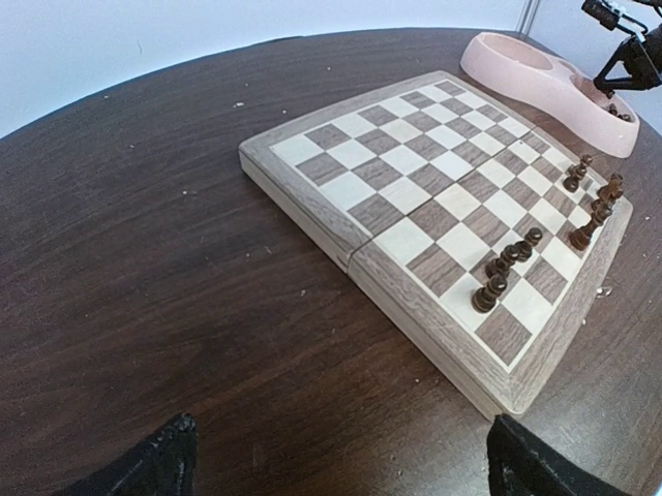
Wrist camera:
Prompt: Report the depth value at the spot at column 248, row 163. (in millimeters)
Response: Roughly 272 millimeters from the viewpoint.

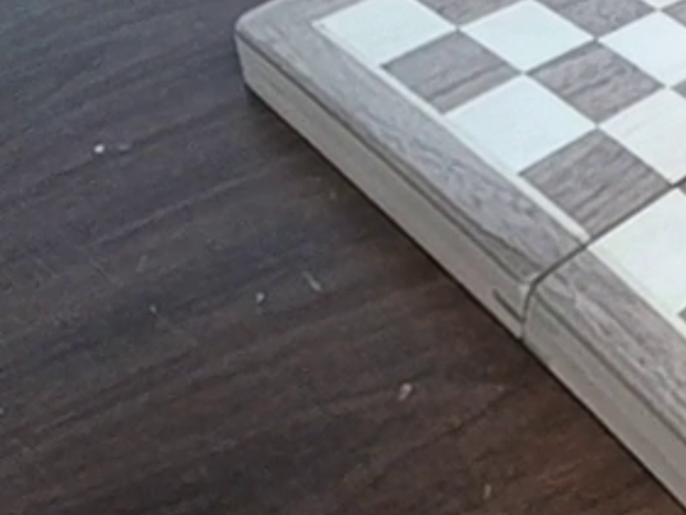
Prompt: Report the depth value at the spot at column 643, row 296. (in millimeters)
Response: Roughly 182 millimeters from the viewpoint.

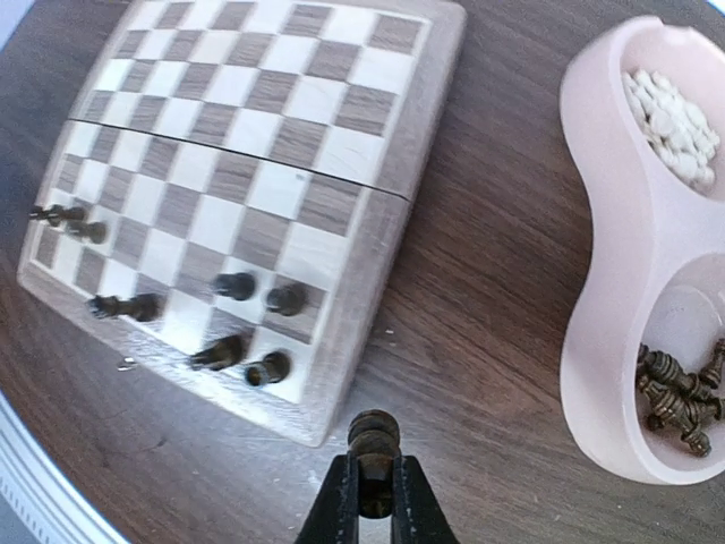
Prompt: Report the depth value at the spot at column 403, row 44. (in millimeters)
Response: Roughly 207 millimeters from the viewpoint.

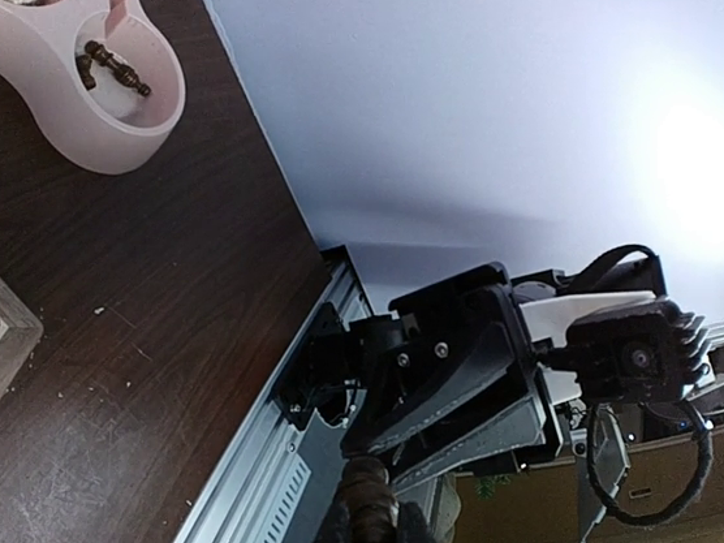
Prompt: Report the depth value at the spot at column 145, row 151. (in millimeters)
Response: Roughly 353 millimeters from the viewpoint.

